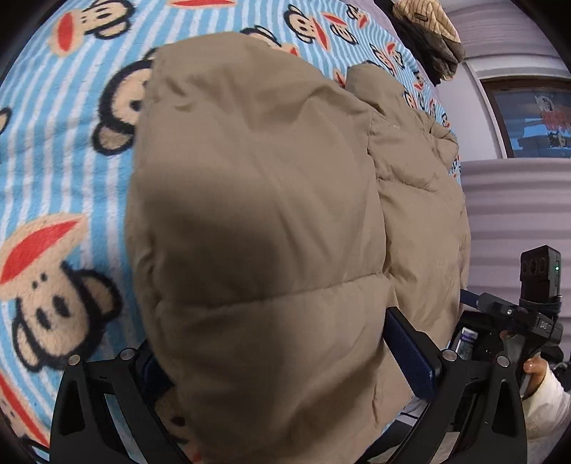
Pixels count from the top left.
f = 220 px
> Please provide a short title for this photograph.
Gripper Handling a Garment
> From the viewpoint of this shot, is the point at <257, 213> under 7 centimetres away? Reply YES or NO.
YES
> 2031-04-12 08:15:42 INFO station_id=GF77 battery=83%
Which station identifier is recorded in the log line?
The recorded station identifier is GF77.
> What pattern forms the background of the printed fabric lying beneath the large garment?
Blue and white stripes
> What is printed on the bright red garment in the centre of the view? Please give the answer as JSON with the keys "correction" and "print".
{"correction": "The garment in the centre is brown, not bright red.", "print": "none visible"}
